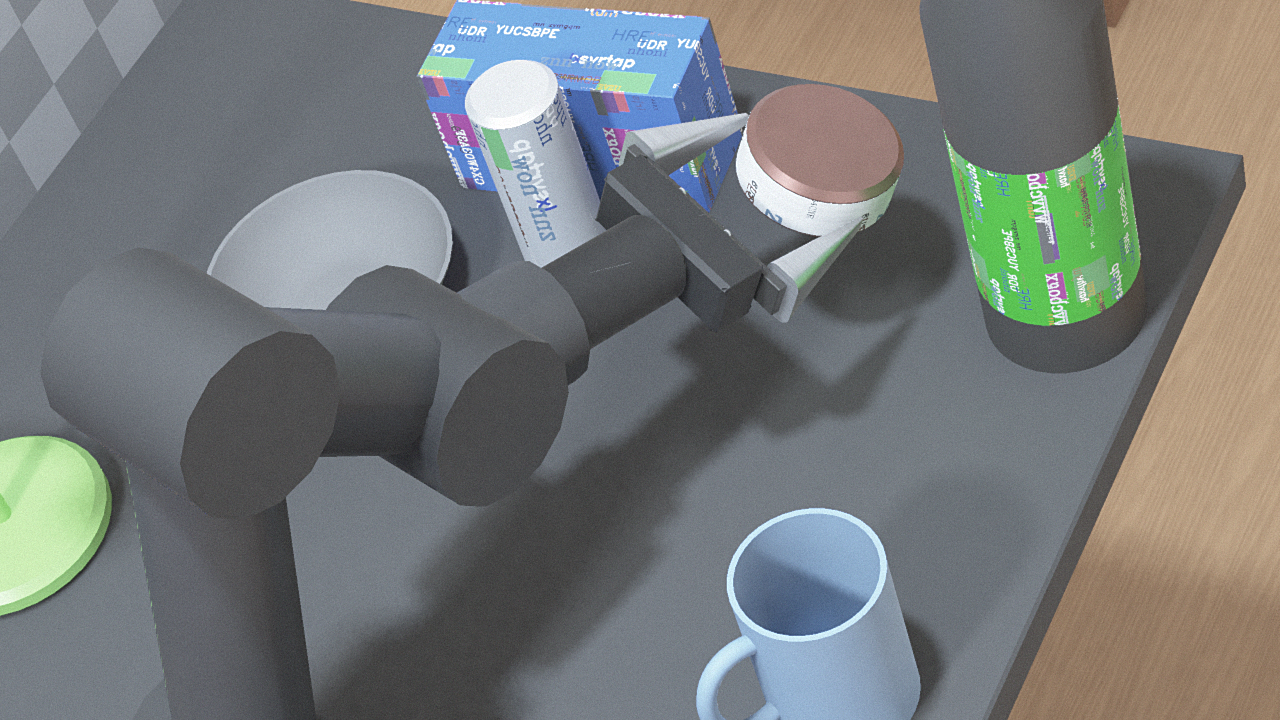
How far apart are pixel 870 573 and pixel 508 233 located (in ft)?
1.299

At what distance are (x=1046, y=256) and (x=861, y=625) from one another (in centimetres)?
23.9

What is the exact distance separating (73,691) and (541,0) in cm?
177.9

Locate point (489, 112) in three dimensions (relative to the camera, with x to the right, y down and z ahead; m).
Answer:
(-0.082, -0.136, 1.516)

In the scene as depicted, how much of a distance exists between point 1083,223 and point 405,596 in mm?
410

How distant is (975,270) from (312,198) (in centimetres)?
42.5

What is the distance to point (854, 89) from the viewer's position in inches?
65.15

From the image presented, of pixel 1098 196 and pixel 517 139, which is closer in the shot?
pixel 1098 196

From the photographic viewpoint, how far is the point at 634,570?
1.461 metres

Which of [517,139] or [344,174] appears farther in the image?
[344,174]

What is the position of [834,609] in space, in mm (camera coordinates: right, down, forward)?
(98, 125, 1388)

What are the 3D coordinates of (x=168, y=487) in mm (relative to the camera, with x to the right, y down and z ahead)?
(-197, 53, 1154)

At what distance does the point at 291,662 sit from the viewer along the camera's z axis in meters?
1.251

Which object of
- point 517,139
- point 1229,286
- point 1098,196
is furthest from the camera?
point 1229,286

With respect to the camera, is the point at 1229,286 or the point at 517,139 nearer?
the point at 517,139

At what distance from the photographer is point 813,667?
4.256ft

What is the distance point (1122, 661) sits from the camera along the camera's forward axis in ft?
7.929

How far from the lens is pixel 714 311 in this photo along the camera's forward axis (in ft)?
4.548

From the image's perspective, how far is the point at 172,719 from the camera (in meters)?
1.278

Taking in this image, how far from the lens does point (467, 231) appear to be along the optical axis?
5.425 ft

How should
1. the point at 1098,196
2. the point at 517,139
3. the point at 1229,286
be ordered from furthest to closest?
the point at 1229,286 > the point at 517,139 > the point at 1098,196

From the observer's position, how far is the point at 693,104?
1.574m

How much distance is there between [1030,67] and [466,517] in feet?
1.348
